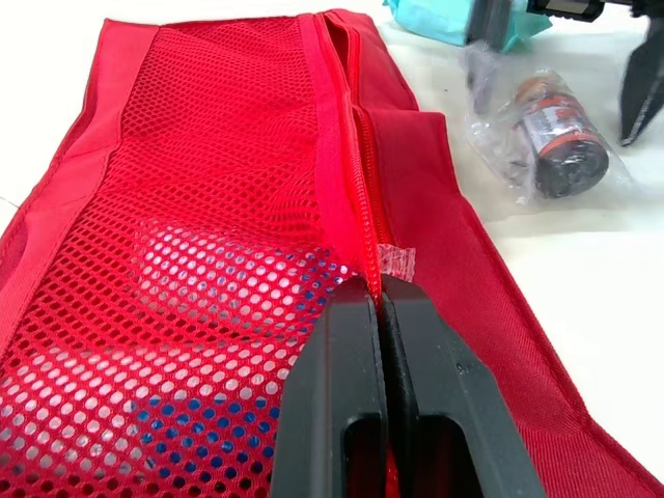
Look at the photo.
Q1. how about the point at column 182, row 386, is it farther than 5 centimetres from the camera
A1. Yes.

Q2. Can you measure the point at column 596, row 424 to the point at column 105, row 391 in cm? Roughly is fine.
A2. About 13 centimetres.

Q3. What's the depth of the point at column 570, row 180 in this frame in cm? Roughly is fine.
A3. About 17 centimetres.

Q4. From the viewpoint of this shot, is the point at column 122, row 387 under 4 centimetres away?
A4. No.

